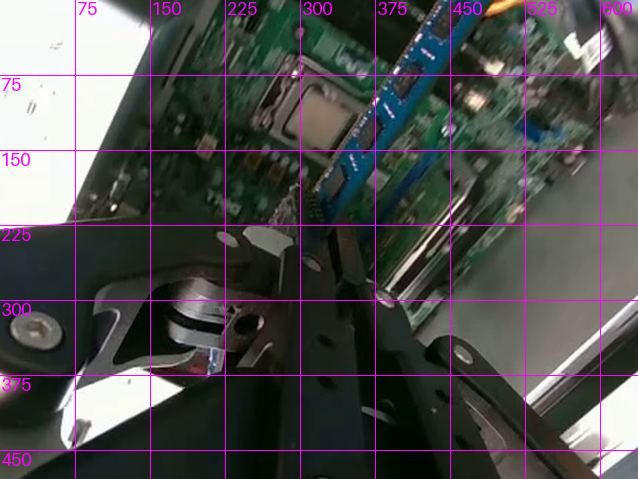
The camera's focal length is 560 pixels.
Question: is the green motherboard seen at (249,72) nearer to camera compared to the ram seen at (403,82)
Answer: no

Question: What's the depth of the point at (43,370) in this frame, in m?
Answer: 0.067 m

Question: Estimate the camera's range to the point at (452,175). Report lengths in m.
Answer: 0.339 m

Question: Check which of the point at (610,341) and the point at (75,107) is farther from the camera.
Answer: the point at (610,341)

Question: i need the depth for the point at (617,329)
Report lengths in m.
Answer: 0.264 m

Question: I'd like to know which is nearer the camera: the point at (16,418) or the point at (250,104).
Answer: the point at (16,418)

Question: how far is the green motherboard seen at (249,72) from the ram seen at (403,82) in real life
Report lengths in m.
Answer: 0.214 m

